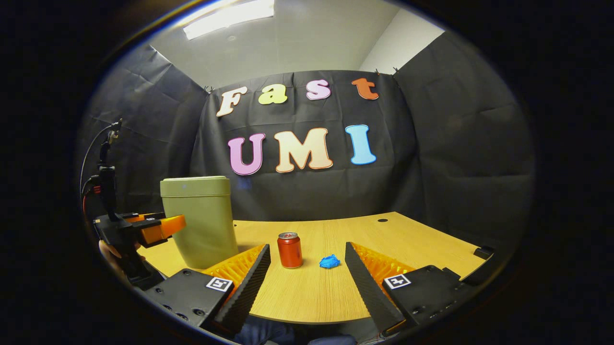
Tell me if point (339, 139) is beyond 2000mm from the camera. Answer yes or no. No
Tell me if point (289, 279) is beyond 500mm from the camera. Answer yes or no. No
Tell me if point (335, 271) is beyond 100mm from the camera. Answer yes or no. Yes
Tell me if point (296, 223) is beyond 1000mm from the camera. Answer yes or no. No
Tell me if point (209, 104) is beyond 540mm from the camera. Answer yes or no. Yes
